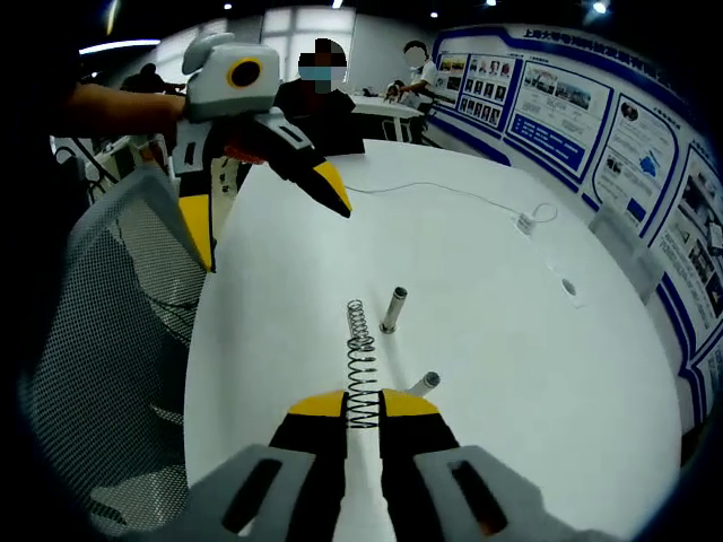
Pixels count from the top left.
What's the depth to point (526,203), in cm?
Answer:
57.5 cm
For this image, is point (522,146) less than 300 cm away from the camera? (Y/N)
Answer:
Y
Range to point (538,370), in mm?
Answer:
219 mm
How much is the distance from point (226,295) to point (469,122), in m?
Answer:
3.670 m
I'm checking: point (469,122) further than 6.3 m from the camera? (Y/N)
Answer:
N
